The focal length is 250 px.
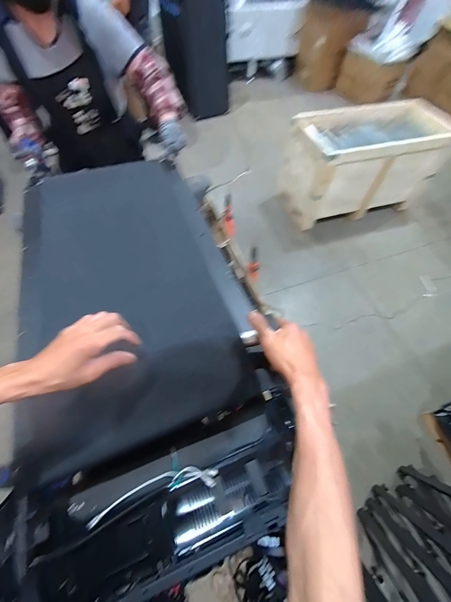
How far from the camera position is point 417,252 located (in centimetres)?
192.2

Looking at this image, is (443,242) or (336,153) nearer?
(336,153)

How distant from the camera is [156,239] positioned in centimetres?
98.9

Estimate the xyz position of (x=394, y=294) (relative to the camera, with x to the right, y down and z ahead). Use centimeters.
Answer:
(119.8, -4.4, 177.4)

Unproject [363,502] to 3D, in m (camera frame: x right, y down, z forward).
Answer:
(0.619, 0.906, 1.128)

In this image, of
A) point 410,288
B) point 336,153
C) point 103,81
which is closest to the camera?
point 103,81

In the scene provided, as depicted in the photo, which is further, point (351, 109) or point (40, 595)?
point (351, 109)

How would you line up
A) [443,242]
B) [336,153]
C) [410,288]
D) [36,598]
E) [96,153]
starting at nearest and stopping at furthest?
[36,598]
[96,153]
[336,153]
[410,288]
[443,242]

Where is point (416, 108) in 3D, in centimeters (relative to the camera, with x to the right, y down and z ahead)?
(141.7, -142.8, 186.0)

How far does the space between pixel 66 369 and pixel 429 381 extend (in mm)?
1936

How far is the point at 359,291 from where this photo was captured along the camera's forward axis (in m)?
1.613

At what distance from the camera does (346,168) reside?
1696 millimetres

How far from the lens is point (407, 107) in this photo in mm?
1866

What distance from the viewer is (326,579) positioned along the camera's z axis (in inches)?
8.99

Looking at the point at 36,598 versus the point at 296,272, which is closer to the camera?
the point at 36,598

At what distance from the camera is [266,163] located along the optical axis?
2.134 metres

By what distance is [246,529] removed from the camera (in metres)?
0.386

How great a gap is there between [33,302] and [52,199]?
366mm

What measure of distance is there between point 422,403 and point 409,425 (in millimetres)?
174

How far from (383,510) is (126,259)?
1.503 meters

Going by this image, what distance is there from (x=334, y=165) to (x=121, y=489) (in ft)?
6.047

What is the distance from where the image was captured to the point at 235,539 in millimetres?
381

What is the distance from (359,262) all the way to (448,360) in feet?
2.775
